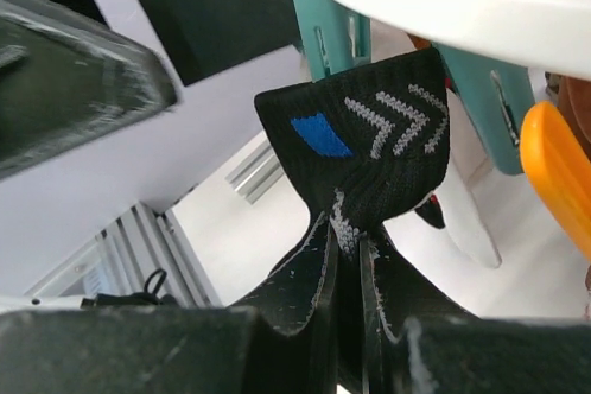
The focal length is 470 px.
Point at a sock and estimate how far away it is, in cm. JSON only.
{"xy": [357, 137], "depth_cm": 12.2}
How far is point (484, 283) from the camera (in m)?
0.483
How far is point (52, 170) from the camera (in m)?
0.666
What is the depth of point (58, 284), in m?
0.721
